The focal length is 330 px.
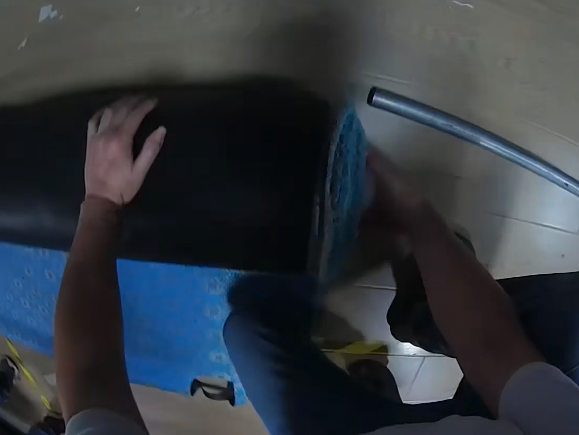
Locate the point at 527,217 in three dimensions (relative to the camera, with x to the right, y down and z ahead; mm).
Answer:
(515, -14, 572)

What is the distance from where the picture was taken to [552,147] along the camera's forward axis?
18.26 inches

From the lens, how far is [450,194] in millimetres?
575

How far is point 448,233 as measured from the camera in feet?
1.184

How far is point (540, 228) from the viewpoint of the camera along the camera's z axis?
1.849 ft

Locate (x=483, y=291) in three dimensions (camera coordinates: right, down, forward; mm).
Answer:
(218, 81, 313)

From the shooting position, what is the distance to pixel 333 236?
1.214 ft

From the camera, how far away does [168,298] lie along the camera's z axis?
0.711 m

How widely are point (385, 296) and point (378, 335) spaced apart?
0.114 meters

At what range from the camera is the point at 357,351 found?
2.319 feet

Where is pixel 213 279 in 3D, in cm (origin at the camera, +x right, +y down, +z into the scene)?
(-16.2, 12.5, 66.4)

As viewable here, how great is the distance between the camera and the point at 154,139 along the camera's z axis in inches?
14.06

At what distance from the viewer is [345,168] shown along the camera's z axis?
1.158 ft
